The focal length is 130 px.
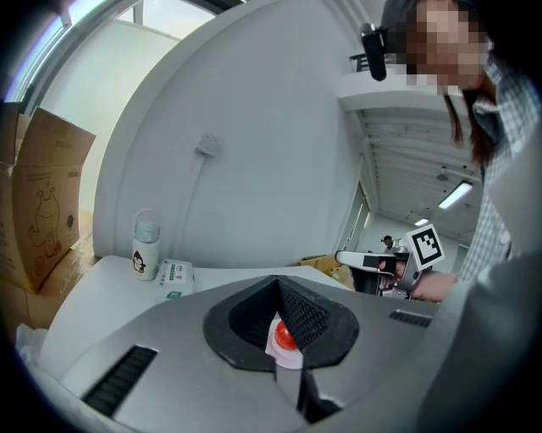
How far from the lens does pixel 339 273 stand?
177.4 cm

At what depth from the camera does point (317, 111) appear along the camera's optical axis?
79.2 cm

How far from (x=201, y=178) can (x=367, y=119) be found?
6.571ft

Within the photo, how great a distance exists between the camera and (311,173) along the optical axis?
93.9 cm

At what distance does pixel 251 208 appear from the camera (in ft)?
2.239

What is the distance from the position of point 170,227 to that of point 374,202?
15.597ft

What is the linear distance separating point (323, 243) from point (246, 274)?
116.3 cm

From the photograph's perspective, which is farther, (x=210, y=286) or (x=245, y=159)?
(x=245, y=159)

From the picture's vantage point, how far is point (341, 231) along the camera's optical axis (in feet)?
5.837

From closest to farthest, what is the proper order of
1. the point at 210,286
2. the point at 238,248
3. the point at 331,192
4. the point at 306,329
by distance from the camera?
the point at 306,329 → the point at 210,286 → the point at 238,248 → the point at 331,192

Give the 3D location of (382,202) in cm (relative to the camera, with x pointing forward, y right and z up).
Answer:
(337.5, 355.1, 47.3)

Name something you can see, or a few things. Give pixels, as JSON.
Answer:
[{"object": "plate", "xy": [290, 356]}, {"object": "apple", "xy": [285, 336]}]

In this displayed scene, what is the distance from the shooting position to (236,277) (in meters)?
0.506

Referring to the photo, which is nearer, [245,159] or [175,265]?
[175,265]

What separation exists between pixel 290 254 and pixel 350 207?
1.322 metres

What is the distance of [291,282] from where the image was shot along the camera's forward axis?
0.308 ft

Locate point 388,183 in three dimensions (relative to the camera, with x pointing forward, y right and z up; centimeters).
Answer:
(230.9, 267.5, 77.0)

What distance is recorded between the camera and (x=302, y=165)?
84.7 cm
